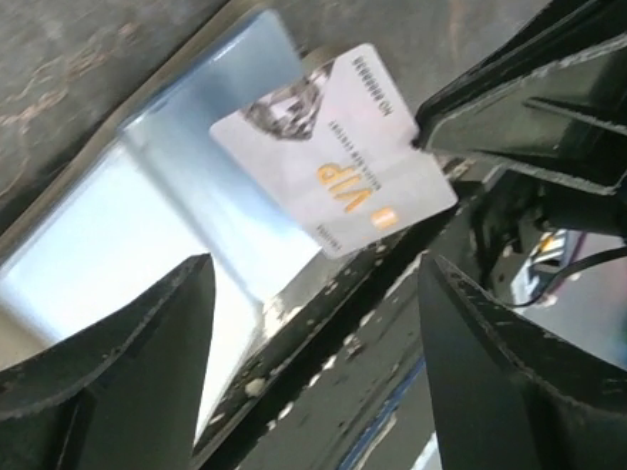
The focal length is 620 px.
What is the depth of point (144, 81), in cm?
20.8
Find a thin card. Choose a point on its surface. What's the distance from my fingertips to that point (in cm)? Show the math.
Where the fingertips would meet: at (315, 269), depth ≈ 14.9 cm
Thin card: at (319, 137), depth ≈ 19.2 cm
Ahead = object depth - fingertip depth = 19.2 - 14.9 = 4.3 cm
Right of the fingertips ≈ 0.1 cm
Down from the fingertips ≈ -3.6 cm
Straight-line distance = sqrt(ahead^2 + right^2 + down^2) = sqrt(4.3^2 + 0.1^2 + (-3.6)^2) = 5.6 cm
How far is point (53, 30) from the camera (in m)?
0.183
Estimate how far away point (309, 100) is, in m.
0.182
